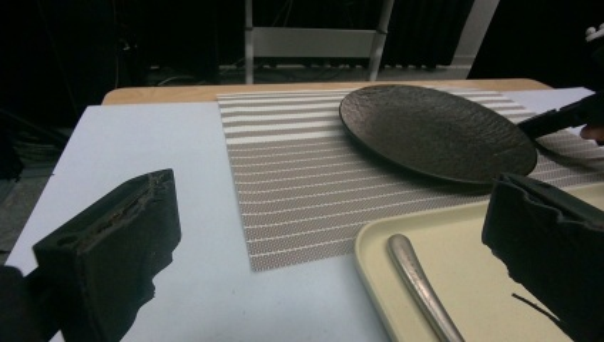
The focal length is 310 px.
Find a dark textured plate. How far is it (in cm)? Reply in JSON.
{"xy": [425, 127], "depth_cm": 36.1}
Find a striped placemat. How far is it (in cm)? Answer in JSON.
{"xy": [318, 188], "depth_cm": 27.0}
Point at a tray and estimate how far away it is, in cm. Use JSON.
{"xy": [466, 274], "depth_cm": 21.0}
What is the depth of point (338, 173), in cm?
29.0
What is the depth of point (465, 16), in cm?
234.2
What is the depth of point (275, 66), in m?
2.22
